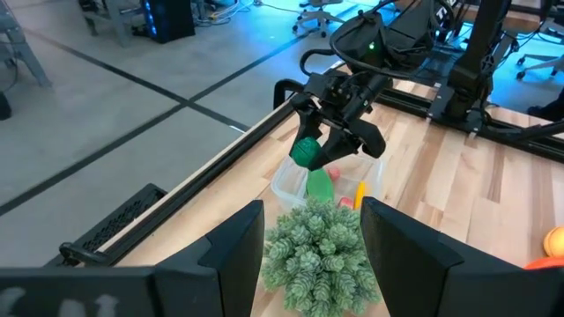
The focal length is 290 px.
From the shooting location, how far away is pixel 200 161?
1.835 metres

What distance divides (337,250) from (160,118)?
2.143 m

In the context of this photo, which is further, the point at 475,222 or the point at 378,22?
the point at 475,222

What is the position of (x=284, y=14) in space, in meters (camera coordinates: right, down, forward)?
(-0.012, -2.143, 4.140)

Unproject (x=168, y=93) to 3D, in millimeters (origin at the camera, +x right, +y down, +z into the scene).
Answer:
(-999, -582, 2443)

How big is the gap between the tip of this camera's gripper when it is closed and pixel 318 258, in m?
0.220

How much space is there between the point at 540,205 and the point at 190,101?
2.287m

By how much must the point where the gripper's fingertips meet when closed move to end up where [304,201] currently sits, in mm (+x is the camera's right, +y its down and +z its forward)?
(20, 43, 338)

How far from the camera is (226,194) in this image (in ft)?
1.775

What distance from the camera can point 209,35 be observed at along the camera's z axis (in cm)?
345.5

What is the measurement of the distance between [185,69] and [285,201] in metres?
2.708

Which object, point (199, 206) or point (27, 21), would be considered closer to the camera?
point (199, 206)

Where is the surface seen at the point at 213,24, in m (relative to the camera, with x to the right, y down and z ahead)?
(-0.942, -1.814, 3.749)

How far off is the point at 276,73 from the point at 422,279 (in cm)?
284.6

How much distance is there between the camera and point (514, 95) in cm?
258.3

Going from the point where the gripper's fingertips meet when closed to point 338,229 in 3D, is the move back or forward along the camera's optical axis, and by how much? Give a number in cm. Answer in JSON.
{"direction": "forward", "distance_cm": 20.4}

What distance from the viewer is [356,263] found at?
1.043 feet

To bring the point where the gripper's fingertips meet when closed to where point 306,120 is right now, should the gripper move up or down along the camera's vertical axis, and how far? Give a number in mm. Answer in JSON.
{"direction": "up", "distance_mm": 88}

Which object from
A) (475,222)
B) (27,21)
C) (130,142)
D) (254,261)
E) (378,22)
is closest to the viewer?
(254,261)

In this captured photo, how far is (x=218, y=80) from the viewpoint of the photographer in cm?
264.1

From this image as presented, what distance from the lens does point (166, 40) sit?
3270 millimetres

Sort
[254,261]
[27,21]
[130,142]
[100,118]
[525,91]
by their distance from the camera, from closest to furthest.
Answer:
[254,261]
[130,142]
[100,118]
[525,91]
[27,21]

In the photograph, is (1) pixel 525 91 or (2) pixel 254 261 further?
(1) pixel 525 91

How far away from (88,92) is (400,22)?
9.005 ft

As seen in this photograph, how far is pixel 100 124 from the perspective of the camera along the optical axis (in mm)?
2094

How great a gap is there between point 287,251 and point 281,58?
116.18 inches

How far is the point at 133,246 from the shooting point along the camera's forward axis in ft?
1.480
